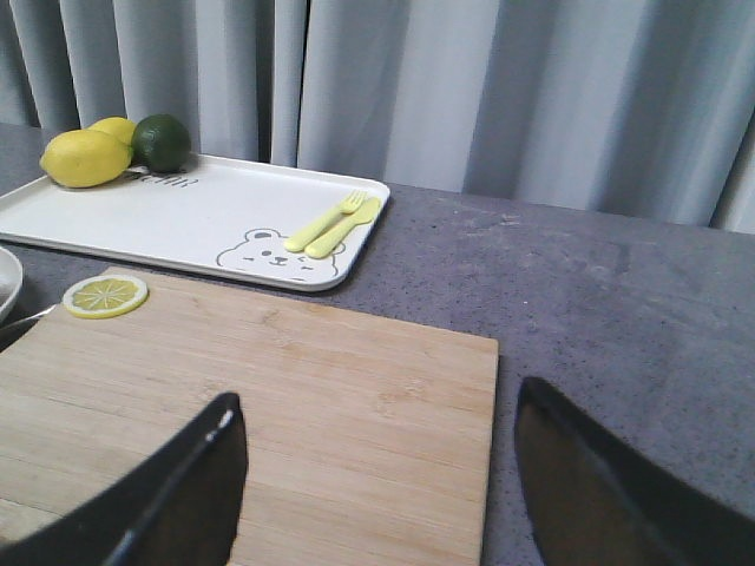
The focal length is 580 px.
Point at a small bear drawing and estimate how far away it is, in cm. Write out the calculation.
Pixel: (261, 254)
Opposite edges: (235, 246), (336, 266)
Size in the image = sqrt((336 - 235)^2 + (266 - 246)^2) = 103 px
Physical size: about 10.3 cm
Distance from the camera = focal length * physical size / size in the image = 580 * 10.3 / 103 = 58.0 cm
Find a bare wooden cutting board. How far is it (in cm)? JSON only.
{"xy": [368, 409], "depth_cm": 36.1}
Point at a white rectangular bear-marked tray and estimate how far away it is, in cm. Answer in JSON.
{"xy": [218, 217], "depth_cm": 62.1}
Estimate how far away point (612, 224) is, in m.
0.690
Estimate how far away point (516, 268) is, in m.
0.576
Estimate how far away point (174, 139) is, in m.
0.693
